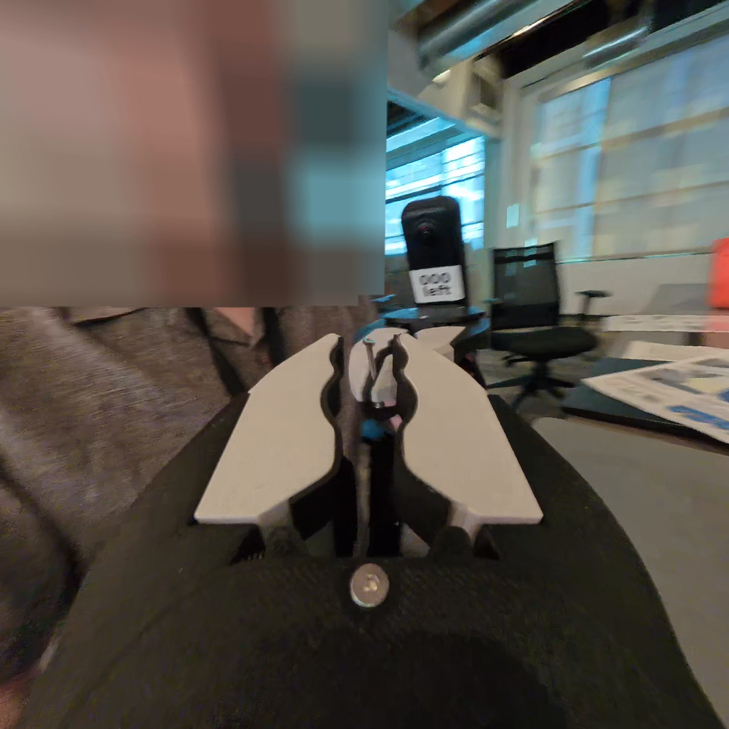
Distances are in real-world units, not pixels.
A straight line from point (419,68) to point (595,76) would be 2.18 metres long.
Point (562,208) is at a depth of 4.25 metres.
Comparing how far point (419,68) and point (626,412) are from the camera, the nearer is point (626,412).
